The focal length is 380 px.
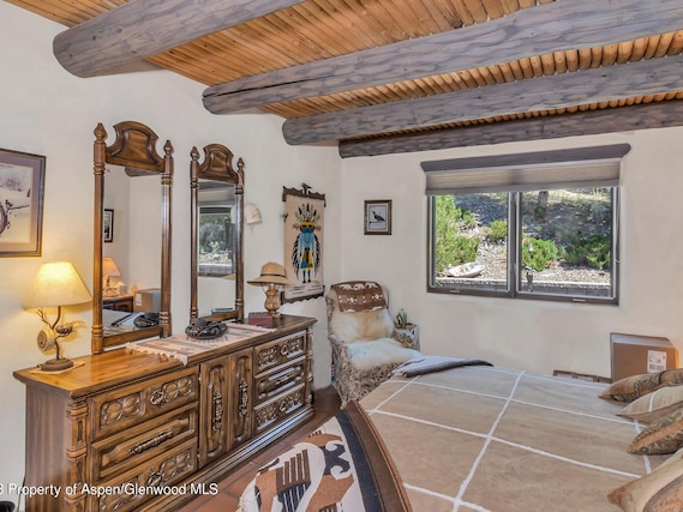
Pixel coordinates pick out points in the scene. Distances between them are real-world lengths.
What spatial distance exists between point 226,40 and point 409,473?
2384mm

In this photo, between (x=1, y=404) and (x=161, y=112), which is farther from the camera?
(x=161, y=112)

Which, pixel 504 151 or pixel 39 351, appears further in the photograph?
pixel 504 151

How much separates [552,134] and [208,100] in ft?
9.81

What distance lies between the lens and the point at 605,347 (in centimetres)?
341

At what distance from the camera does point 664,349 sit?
117 inches

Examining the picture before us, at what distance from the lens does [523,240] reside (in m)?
3.87

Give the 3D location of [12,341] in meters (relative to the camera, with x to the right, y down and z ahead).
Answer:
(-1.62, 0.42, 1.90)

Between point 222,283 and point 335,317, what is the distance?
127 centimetres

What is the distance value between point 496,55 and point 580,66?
3.12 feet

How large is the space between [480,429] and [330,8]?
214cm

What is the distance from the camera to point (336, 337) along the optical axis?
3.65 meters

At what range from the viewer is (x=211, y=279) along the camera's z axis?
2.91m

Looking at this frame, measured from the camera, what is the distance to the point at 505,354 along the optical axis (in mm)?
3803

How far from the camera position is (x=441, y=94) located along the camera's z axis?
296 cm

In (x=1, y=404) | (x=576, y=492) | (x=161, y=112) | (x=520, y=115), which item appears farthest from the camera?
(x=520, y=115)

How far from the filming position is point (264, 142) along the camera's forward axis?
342 centimetres

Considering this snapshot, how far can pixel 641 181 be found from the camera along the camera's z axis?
3.27 metres

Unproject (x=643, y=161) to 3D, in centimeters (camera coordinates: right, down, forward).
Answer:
(259, -81, 325)

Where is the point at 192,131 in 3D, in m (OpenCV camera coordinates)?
(-1.08, -0.90, 2.77)

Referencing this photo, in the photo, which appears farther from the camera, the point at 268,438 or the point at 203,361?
the point at 268,438

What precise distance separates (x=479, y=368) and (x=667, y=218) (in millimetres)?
2200

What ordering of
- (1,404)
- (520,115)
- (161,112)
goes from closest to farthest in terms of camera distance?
(1,404) < (161,112) < (520,115)
